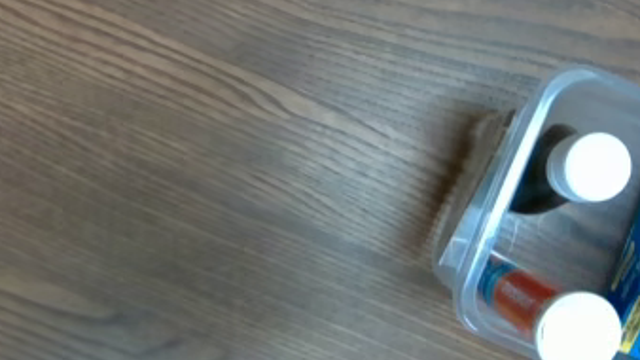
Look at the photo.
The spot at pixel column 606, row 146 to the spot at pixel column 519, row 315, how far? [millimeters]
~81 mm

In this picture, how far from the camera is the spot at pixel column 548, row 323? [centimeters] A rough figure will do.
~24 cm

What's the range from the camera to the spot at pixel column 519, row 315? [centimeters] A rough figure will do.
~27 cm

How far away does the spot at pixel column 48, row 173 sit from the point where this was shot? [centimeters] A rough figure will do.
~36 cm

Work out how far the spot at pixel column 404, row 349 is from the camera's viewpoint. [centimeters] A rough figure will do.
~38 cm

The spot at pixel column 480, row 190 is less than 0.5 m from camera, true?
Yes

